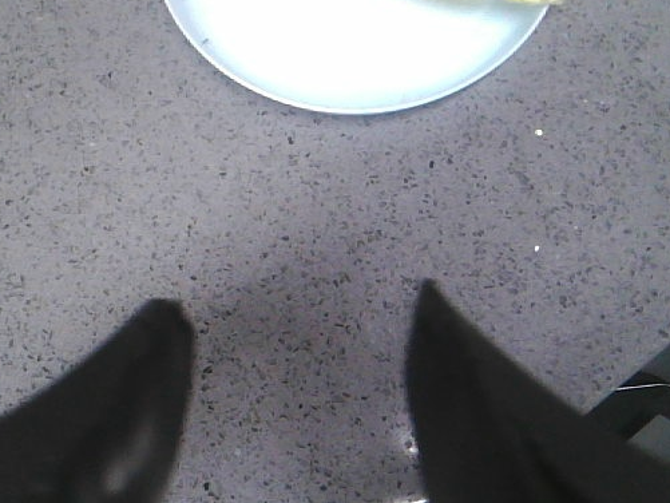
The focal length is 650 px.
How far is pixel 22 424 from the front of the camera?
79 millimetres

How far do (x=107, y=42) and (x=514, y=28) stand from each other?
18.4 centimetres

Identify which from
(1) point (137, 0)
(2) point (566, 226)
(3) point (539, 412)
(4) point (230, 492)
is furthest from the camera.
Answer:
(1) point (137, 0)

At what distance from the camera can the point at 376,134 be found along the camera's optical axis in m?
0.285

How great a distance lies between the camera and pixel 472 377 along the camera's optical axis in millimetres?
98

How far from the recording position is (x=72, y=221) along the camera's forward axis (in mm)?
277

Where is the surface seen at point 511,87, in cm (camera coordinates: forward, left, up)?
(28.9, -7.8, 7.2)

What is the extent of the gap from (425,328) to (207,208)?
17.7 cm

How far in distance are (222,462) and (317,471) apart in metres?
0.036

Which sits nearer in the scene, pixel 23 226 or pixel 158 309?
pixel 158 309

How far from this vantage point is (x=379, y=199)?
0.278 metres

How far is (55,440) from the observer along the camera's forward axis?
76mm

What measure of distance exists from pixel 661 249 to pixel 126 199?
22.2cm

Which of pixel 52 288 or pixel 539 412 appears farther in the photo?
pixel 52 288

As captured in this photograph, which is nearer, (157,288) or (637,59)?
(157,288)

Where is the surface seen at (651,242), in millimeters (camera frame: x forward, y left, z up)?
(273, -127, 4)

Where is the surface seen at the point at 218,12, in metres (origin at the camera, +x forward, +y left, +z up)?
(0.294, 0.054, 0.110)

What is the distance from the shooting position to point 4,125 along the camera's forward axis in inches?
11.32

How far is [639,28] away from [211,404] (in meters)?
0.246

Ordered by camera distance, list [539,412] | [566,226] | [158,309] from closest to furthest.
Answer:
[539,412], [158,309], [566,226]

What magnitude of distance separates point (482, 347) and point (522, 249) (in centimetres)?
17.7

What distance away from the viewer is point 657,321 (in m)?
0.267

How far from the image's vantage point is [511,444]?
3.33 inches
